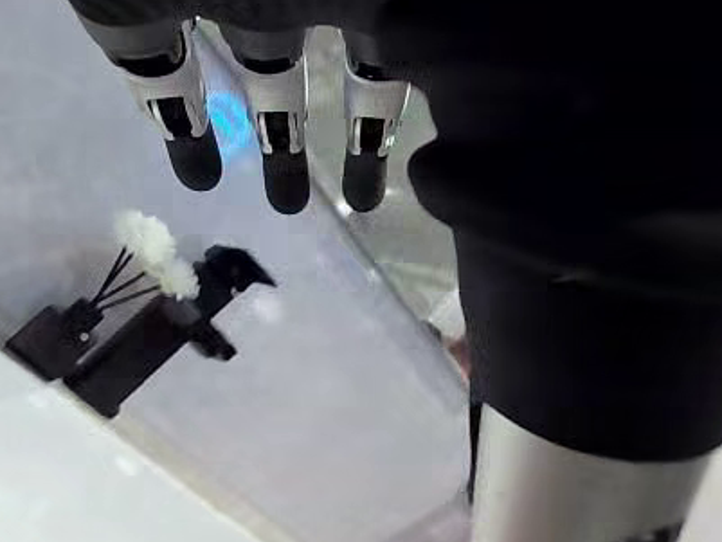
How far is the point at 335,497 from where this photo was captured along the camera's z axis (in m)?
0.651

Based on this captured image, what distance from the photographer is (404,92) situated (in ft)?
0.474

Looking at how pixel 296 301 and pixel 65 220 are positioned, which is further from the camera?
pixel 296 301

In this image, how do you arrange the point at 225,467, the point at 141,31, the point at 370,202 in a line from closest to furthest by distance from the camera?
the point at 141,31 → the point at 370,202 → the point at 225,467

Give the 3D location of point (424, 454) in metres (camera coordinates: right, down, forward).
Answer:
(0.084, 0.242, 0.708)

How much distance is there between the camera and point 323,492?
0.641 metres

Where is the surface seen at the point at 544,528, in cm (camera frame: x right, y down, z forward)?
(2.3, 3.2, 6.6)

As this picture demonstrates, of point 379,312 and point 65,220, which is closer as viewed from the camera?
point 65,220

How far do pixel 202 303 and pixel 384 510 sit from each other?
1.316 ft

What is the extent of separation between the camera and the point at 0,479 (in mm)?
361

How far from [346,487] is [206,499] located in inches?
9.48

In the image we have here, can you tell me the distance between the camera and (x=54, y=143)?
45.7cm

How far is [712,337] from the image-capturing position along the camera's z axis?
0.050m

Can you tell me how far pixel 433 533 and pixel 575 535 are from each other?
754 millimetres

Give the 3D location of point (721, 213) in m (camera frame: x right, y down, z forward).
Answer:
(0.031, -0.005, 0.045)

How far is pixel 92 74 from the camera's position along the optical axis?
0.462 m

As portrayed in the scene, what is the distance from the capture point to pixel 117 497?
1.332 feet

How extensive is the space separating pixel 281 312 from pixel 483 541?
513 mm

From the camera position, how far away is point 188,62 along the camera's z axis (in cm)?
13.3

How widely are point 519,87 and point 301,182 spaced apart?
167 mm

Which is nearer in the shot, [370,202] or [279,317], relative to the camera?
[370,202]

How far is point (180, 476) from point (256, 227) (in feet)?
0.783

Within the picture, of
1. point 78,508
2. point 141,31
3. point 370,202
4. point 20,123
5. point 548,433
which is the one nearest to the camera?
point 548,433
